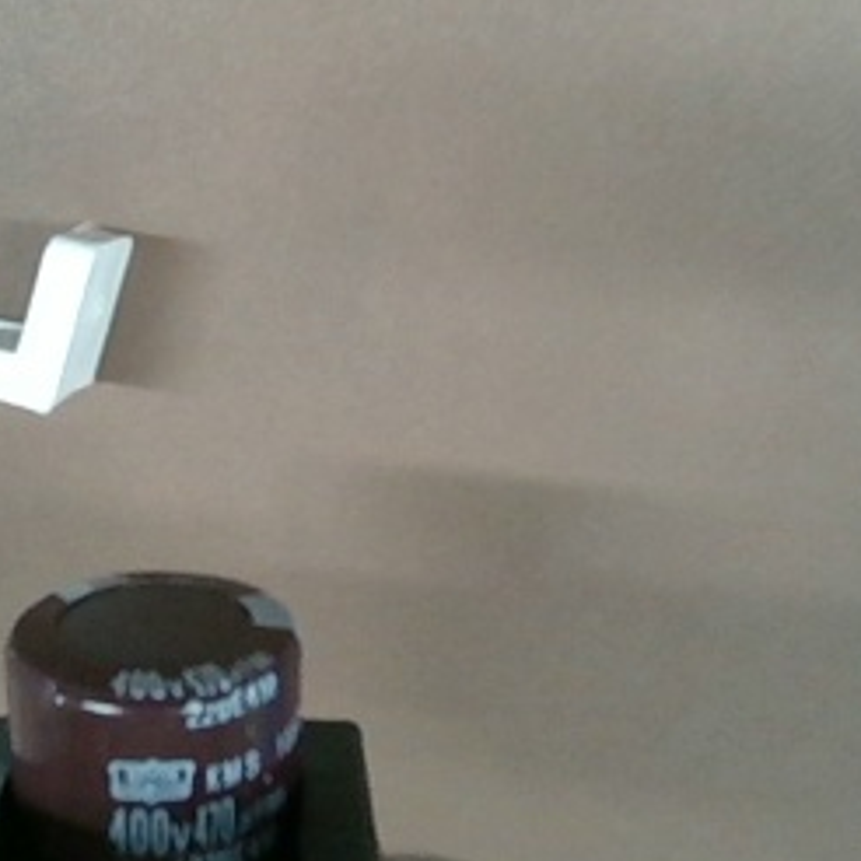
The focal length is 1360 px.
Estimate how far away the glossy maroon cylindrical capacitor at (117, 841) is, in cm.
13.9
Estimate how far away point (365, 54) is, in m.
0.20
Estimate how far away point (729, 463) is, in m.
0.21
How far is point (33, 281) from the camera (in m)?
0.22
